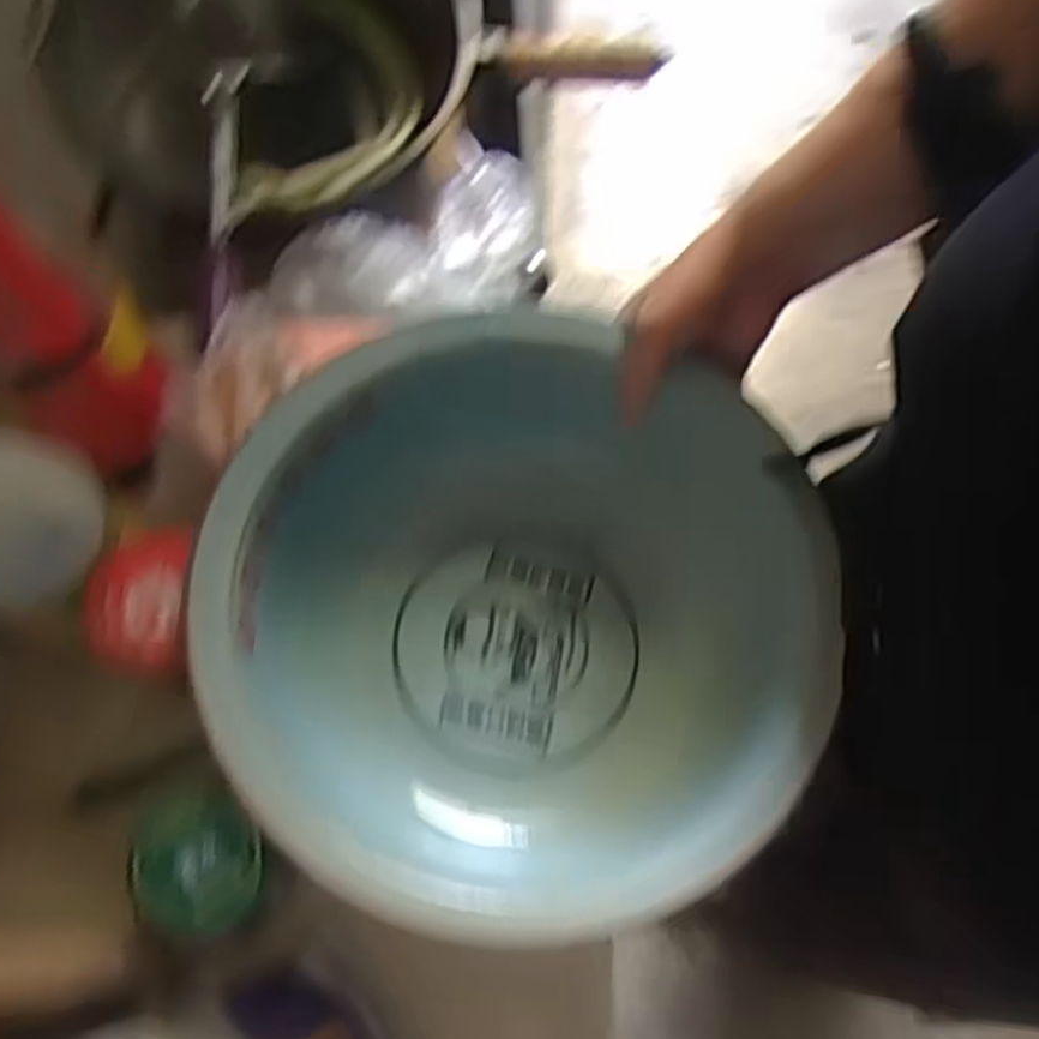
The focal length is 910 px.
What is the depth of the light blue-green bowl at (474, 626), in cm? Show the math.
Opposite edges: (186, 626), (841, 626)
Physical size ≈ 34.1 cm
Size in pixels = 841 - 186 = 655 px
Depth = focal length · physical size / size in pixels = 910 · 34.1 / 655 = 47.4 cm
